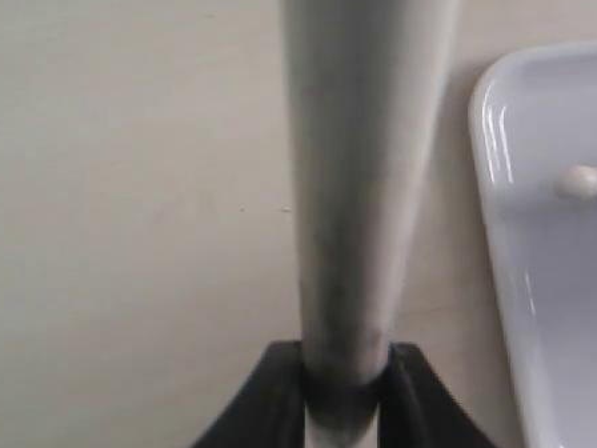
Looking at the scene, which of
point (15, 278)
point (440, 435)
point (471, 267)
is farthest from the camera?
point (471, 267)

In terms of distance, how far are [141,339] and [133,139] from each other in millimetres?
78

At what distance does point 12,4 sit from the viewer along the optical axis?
0.26 m

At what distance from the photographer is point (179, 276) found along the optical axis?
0.857 feet

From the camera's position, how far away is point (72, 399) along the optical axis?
254mm

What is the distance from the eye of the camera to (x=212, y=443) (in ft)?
0.27

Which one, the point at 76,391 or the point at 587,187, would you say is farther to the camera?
the point at 587,187

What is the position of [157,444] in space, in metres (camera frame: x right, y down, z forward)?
(-0.053, 0.084, 0.256)

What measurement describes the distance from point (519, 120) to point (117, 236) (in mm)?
175

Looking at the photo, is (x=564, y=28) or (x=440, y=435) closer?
(x=440, y=435)

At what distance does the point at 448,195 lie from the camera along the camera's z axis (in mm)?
277

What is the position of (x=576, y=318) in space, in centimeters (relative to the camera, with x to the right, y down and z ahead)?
(12.1, 4.1, 28.0)

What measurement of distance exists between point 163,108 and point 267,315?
3.62 inches

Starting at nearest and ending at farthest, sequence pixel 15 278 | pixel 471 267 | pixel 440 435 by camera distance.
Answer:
pixel 440 435
pixel 15 278
pixel 471 267

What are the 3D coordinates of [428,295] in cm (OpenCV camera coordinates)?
(5.5, 3.0, 27.3)

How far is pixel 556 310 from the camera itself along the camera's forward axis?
10.97 inches

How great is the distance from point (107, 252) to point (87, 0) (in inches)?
3.88

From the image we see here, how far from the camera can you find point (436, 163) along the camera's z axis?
27.8 centimetres

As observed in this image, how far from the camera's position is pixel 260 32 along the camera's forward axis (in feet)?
0.89

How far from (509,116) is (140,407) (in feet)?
0.63

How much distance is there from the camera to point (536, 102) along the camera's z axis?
283mm

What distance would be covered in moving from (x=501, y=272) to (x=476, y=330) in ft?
0.09

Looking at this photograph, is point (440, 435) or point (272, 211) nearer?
point (440, 435)
